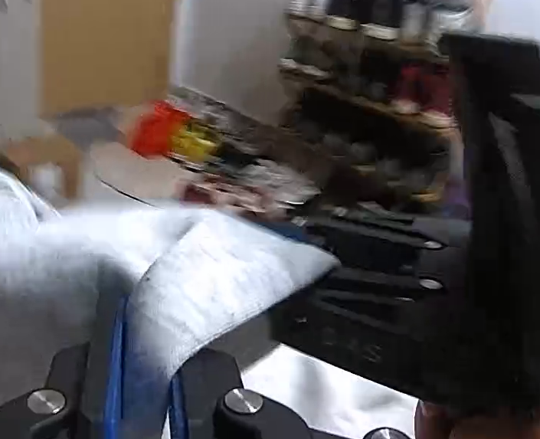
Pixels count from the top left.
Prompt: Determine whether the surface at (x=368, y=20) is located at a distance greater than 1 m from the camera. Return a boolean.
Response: True

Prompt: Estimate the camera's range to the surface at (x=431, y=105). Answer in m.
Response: 1.38 m

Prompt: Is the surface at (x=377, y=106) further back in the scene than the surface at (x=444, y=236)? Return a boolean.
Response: True

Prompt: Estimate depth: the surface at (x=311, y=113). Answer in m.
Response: 1.72 m

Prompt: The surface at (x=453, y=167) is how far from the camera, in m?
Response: 1.41 m

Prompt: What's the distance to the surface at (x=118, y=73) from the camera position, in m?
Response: 2.11 m

